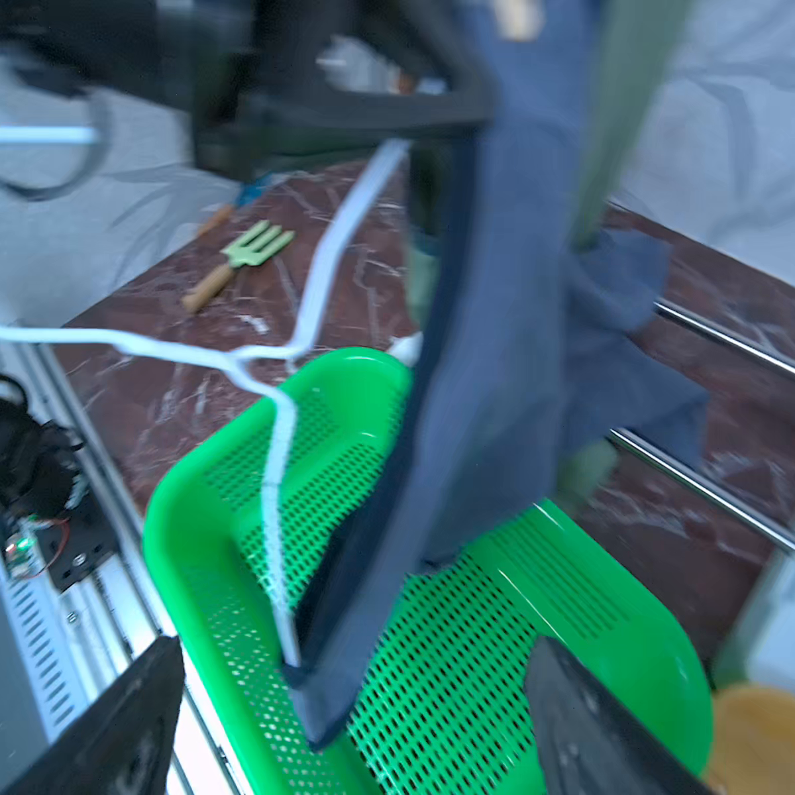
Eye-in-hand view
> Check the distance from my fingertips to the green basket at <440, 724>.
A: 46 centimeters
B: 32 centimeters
B: 32 centimeters
